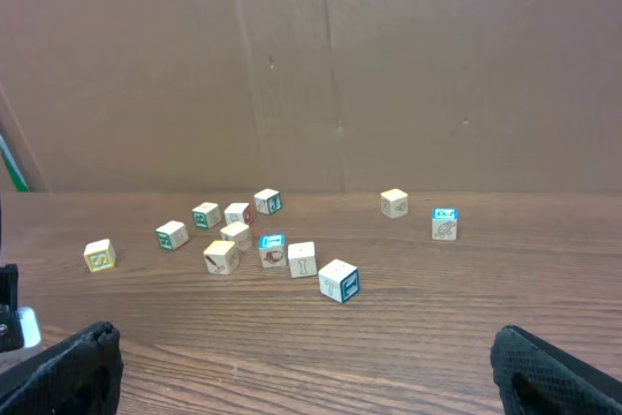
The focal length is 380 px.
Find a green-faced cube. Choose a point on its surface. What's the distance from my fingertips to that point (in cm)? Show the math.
Where the fingertips would meet: at (314, 343), depth ≈ 9.5 cm
Green-faced cube: at (173, 236), depth ≈ 53.6 cm
Ahead = object depth - fingertip depth = 53.6 - 9.5 = 44.1 cm
Right of the fingertips ≈ -20.3 cm
Down from the fingertips ≈ 1.0 cm
Distance = √(ahead² + right² + down²) = √(44.1² + (-20.3)² + 1.0²) = 48.6 cm
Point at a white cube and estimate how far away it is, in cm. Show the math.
Pixel: (301, 251)
Edges: (300, 244), (304, 276)
Span in pixels = √((304 - 300)² + (276 - 244)²) = 32 px
Physical span ≈ 3.8 cm
Distance = focal length × physical span / span in pixels = 380 × 3.8 / 32 = 45.1 cm
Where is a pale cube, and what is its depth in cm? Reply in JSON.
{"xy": [99, 254], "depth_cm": 50.7}
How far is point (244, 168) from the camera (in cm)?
70.2
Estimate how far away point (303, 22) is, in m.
0.554
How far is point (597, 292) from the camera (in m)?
0.357
